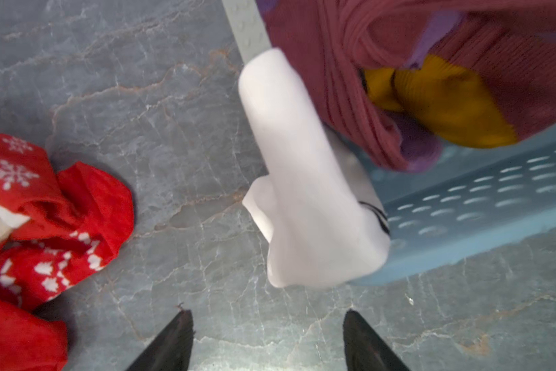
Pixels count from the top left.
claw tip to the white sock located at (326,235) distance: 4.7 cm
